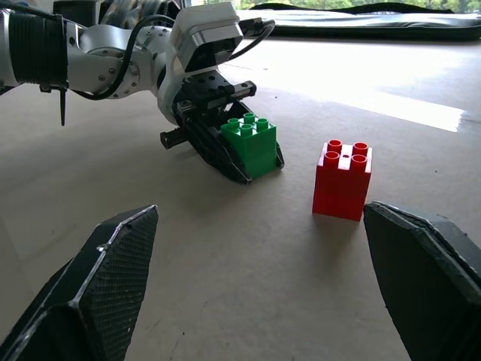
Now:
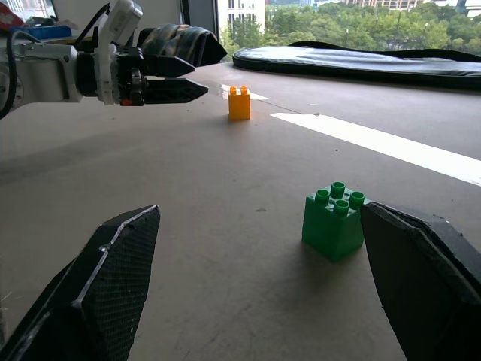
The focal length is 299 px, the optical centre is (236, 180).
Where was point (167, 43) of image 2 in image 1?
[129, 14]
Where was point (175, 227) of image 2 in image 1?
[121, 163]
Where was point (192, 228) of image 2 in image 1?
[136, 162]
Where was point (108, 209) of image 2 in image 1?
[63, 155]
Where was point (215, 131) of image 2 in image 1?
hidden
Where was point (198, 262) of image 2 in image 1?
[138, 185]
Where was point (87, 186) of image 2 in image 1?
[45, 140]
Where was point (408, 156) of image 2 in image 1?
[335, 96]
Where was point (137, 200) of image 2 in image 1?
[89, 146]
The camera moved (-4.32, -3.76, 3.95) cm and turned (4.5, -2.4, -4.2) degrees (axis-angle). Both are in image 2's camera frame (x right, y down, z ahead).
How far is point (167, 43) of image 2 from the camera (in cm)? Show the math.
Same point in image 1: (129, 14)
Lens distortion: small
Corrected for the turn = (129, 14) rotated by (-4.5, 2.4, 4.2) degrees = (158, 39)
Shift in x = 158 - 167 = -9 px, too small to triangulate
Depth ~ 102.9 cm
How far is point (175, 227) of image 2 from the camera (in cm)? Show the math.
Same point in image 1: (121, 163)
Lens distortion: small
Corrected for the turn = (121, 163) rotated by (-4.5, 2.4, 4.2) degrees = (136, 179)
Shift in y = 179 - 227 = -48 px
Pixels from centre = 179 - 180 = -1 px
Depth = (focal length * move down - pixels from centre * move ahead) / shift = (299 * (-3.76) - (-1) * 3.95) / (-48) = (-1124.24 - (-3.95)) / (-48) = -1120.29 / (-48) = 23.3 cm
